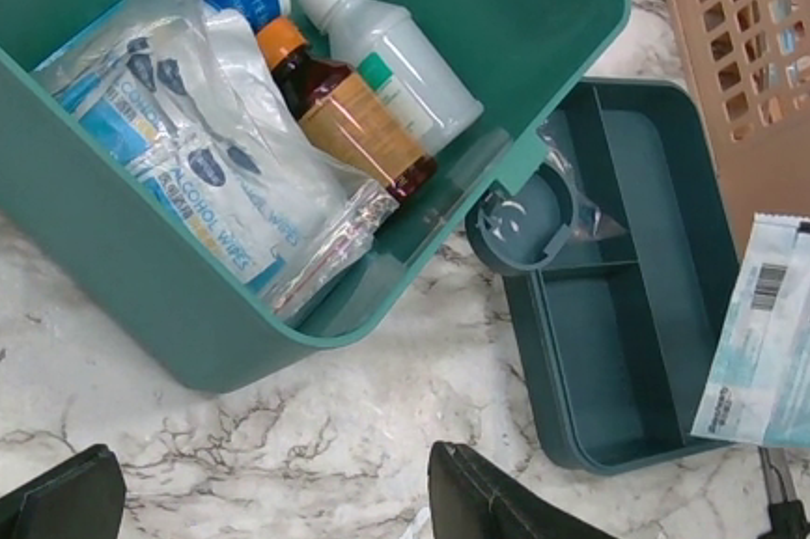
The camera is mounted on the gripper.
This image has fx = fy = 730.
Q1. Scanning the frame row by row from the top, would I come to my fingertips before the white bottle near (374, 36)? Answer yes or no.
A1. No.

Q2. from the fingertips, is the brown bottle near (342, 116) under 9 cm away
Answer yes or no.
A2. No.

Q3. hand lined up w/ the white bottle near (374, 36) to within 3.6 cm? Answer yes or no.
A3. No.

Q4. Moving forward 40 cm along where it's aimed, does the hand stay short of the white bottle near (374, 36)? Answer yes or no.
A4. No.

